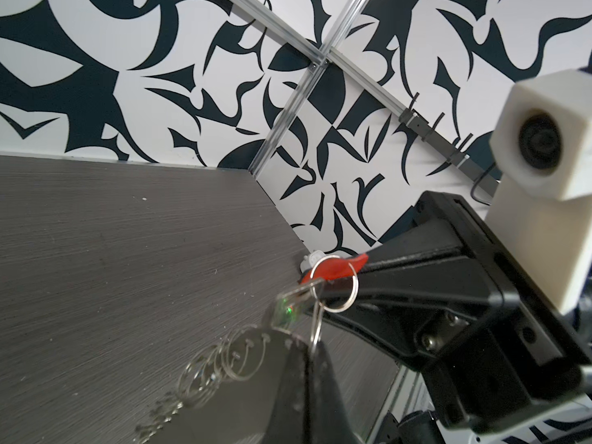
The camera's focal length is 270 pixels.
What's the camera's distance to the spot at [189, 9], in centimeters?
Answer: around 51.9 centimeters
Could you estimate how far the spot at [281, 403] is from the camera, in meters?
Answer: around 0.068 meters
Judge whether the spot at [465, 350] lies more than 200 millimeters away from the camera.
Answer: no
